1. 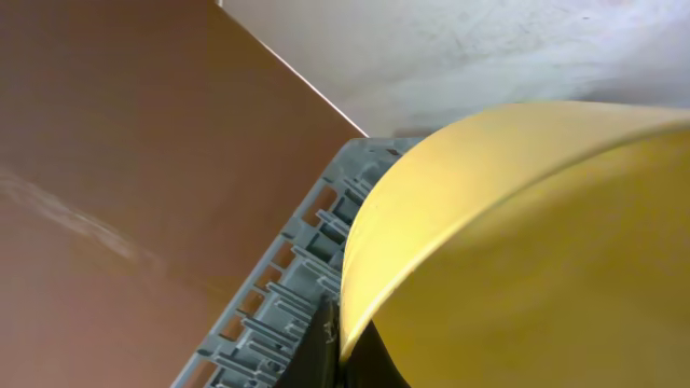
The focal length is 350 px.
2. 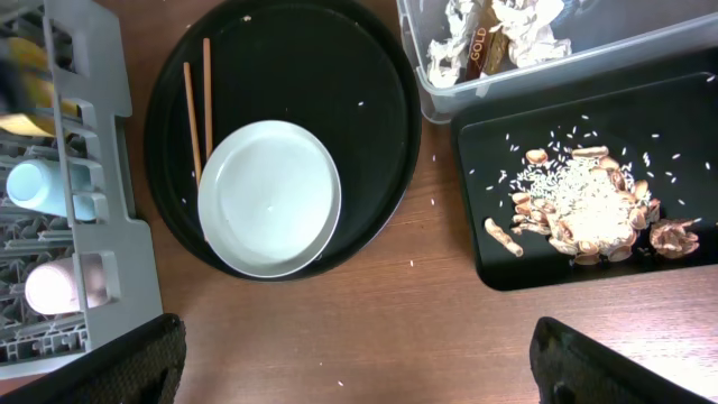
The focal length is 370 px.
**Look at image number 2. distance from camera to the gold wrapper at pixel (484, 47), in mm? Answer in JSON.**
{"result_mm": 375}

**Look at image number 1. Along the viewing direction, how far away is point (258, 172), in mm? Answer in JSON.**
{"result_mm": 661}

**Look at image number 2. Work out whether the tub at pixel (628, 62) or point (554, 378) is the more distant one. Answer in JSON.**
{"result": "tub at pixel (628, 62)"}

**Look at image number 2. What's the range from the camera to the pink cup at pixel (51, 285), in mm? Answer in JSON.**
{"result_mm": 399}

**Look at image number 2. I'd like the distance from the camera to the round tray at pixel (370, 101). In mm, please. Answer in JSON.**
{"result_mm": 431}

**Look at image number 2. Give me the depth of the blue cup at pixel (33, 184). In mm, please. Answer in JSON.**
{"result_mm": 412}

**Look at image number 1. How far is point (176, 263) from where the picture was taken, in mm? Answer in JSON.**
{"result_mm": 628}

